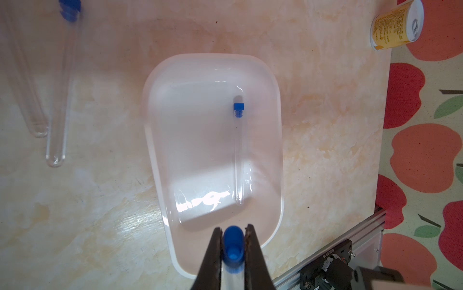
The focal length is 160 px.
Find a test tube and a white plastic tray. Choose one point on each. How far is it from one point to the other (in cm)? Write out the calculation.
Test tube: at (55, 155), depth ≈ 17.4 cm
White plastic tray: at (193, 85), depth ≈ 22.2 cm
Difference in the image plane ≈ 16.3 cm
Depth difference = 22.2 - 17.4 = 4.8 cm
Distance = √(difference in the image plane² + depth difference²) = √(16.3² + 4.8²) = 17.0 cm
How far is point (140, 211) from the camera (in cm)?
22.0
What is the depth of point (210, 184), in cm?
25.6
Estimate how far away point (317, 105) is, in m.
0.340
